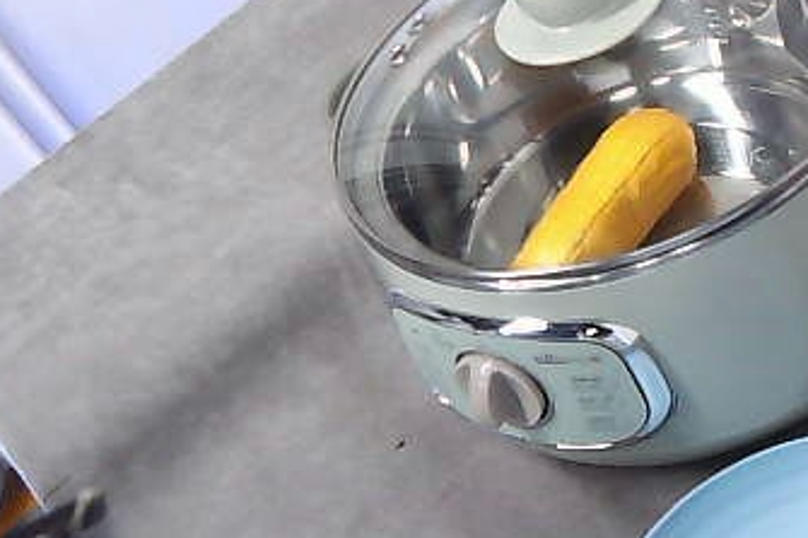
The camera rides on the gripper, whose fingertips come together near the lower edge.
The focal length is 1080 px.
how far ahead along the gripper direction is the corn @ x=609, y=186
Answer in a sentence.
Moving straight along its axis, the tool tip reaches the level of the corn @ x=609, y=186 after 347 millimeters.
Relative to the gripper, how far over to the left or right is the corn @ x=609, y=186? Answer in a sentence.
Lining my fingers up with the corn @ x=609, y=186 takes a sideways move of 49 millimeters right.
